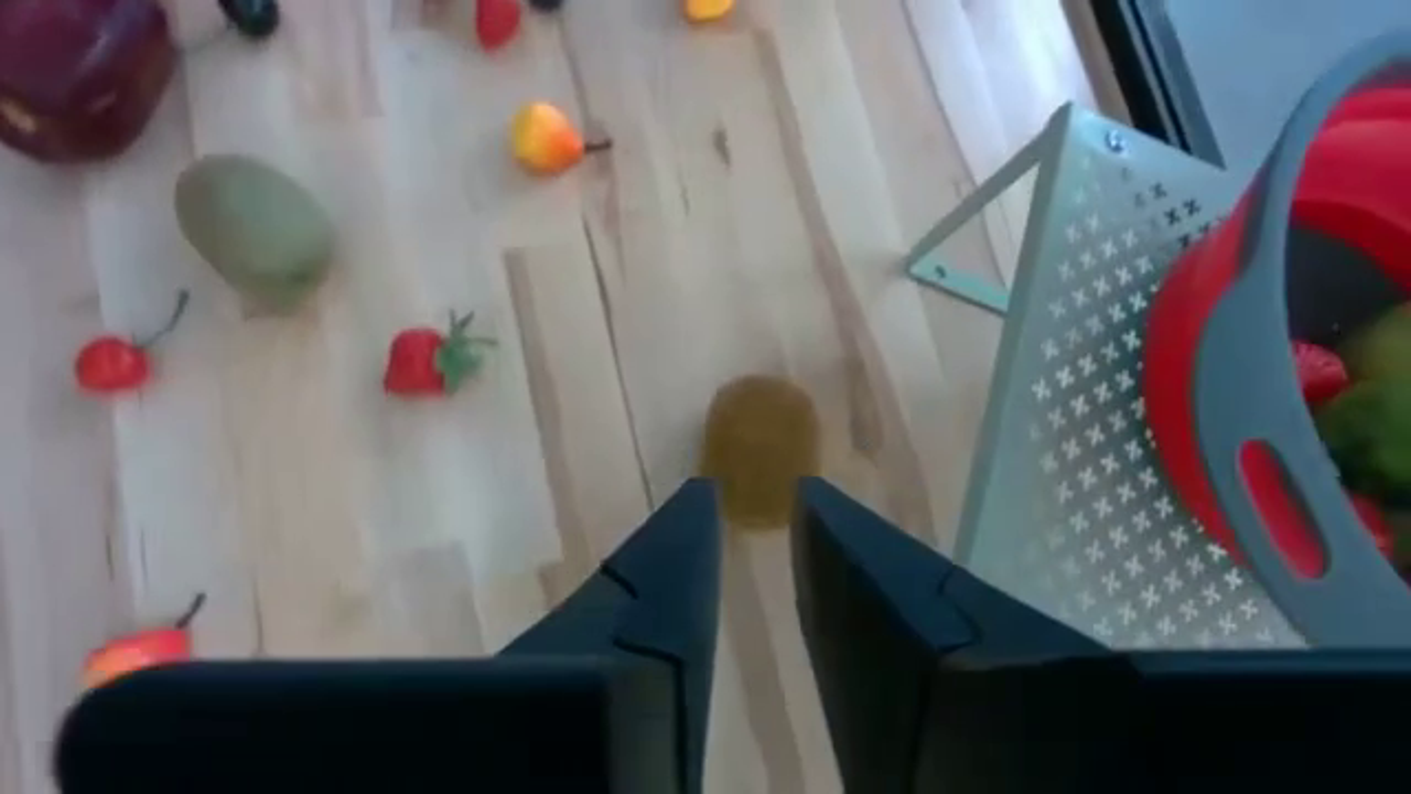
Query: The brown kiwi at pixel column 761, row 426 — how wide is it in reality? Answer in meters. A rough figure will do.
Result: Best guess: 0.05 meters.
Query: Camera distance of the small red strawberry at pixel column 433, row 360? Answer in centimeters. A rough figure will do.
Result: Estimated at 32 centimeters.
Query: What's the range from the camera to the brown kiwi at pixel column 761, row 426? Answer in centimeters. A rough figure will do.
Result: It's roughly 32 centimeters from the lens.
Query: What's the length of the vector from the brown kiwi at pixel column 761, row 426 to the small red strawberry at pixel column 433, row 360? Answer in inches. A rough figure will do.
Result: That's roughly 6 inches.
